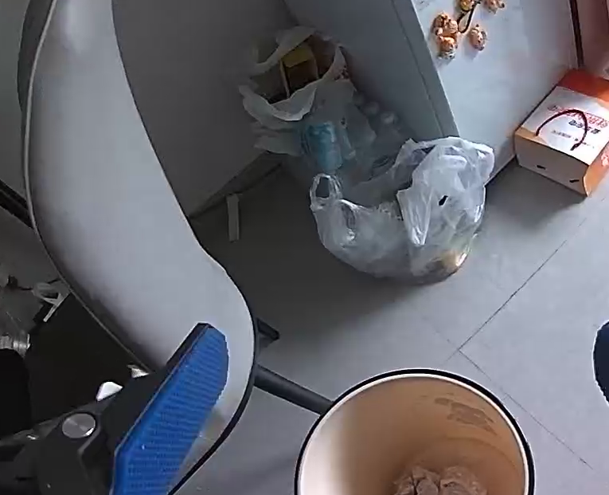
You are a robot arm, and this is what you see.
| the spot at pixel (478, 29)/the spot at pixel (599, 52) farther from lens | the spot at pixel (599, 52) |
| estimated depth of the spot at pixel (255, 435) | 99.8 centimeters |
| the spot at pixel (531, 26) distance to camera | 85.9 centimeters |
